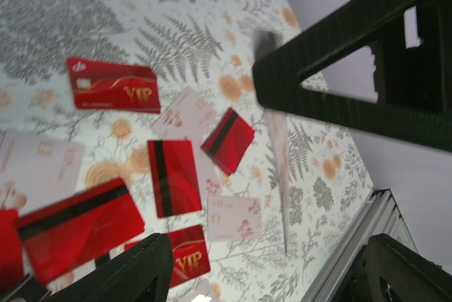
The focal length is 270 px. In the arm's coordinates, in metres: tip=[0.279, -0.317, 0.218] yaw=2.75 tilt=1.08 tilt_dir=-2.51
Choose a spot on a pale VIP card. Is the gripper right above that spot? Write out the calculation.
Pale VIP card: pixel (39, 160)
Where the gripper would land: (103, 262)
Offset right in the image ~ -0.067 m
Offset up in the image ~ 0.077 m
Image right, in the arm's axes = (cos(yaw), sin(yaw)) = (cos(2.75), sin(2.75)) = (-0.924, 0.382)
Image up, in the arm's axes = (-sin(yaw), cos(yaw)) = (-0.382, -0.924)
Move = offset right * image right + offset up * image up = -0.067 * (-0.924, 0.382) + 0.077 * (-0.382, -0.924) = (0.032, -0.097) m
Target = tip + move = (0.279, -0.317) + (0.032, -0.097) = (0.311, -0.414) m
Distance to move = sqrt(0.032**2 + (-0.097)**2) = 0.102 m
Lined up (within 0.02 m)? 0.102 >= 0.02, so no
